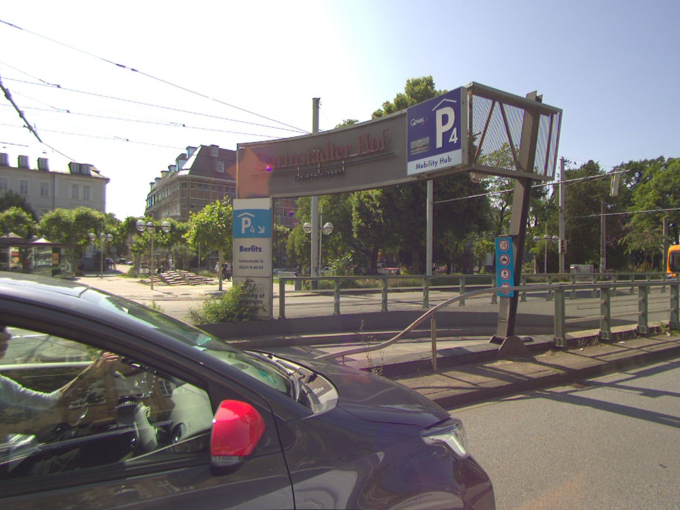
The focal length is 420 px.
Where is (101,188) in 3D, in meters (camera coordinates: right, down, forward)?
(-37.09, -9.97, 63.22)

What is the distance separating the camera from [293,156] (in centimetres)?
854

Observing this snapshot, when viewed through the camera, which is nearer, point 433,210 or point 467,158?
point 467,158

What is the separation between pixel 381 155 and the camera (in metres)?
7.59

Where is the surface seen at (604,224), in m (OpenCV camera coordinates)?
(26.30, -2.93, 43.45)

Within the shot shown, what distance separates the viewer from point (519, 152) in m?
6.91

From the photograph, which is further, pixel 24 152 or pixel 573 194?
pixel 24 152

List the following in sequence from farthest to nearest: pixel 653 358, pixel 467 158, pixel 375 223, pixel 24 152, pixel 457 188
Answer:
pixel 24 152
pixel 375 223
pixel 457 188
pixel 653 358
pixel 467 158

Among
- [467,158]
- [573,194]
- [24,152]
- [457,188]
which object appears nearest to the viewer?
[467,158]

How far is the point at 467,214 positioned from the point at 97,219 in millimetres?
38016

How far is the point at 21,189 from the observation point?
56.9m

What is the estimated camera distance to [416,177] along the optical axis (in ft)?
23.6

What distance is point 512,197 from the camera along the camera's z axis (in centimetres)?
705

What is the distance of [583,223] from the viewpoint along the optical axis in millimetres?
44587

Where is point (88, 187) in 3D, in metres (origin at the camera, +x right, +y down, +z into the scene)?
(-38.52, -10.00, 62.10)

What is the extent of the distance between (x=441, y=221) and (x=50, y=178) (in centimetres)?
5794

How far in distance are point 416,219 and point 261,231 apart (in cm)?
2292

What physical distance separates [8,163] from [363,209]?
5425 centimetres

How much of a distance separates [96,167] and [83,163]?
5.52m

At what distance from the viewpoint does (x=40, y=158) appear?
58.6m

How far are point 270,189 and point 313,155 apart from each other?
3.91ft

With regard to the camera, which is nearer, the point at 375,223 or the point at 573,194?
the point at 375,223

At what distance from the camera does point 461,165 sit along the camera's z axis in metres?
6.38
